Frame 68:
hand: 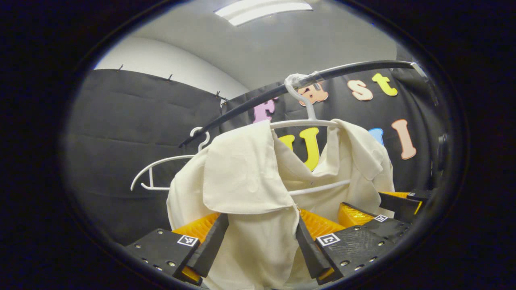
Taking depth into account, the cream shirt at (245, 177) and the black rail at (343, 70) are 23 cm apart.
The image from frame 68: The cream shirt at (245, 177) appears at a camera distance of 12 cm.
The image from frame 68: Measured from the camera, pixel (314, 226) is 9 cm away.
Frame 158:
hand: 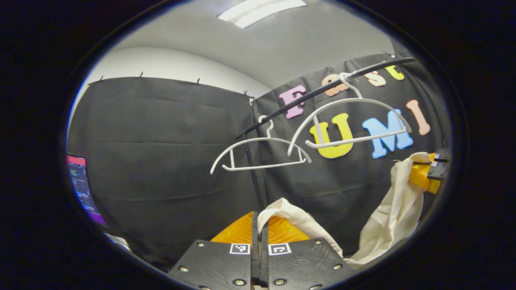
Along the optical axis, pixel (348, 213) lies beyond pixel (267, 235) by 53 cm.
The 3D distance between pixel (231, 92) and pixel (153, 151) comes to 111 cm.
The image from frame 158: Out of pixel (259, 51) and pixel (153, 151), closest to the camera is pixel (153, 151).
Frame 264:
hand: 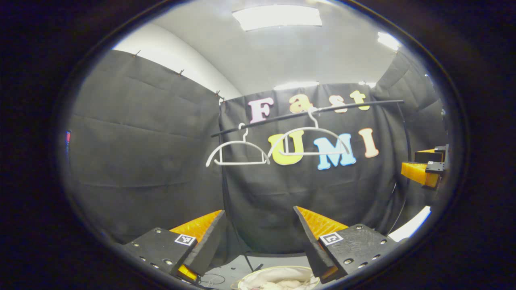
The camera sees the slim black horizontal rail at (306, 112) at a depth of 46 cm.
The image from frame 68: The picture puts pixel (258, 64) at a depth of 196 cm.
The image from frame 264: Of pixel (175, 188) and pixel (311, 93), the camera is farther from pixel (311, 93).
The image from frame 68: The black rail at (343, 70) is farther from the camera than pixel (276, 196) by 3 cm.
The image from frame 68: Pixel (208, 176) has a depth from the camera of 12 cm.
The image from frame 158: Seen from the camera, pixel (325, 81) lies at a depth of 91 cm.
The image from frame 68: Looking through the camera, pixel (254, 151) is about 13 cm away.
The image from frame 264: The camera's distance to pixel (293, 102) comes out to 116 cm.
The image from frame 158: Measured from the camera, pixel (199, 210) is 71 cm away.
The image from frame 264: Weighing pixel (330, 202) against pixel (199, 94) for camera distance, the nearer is pixel (330, 202).
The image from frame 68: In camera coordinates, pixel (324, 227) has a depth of 8 cm.
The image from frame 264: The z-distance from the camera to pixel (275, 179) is 100 cm.
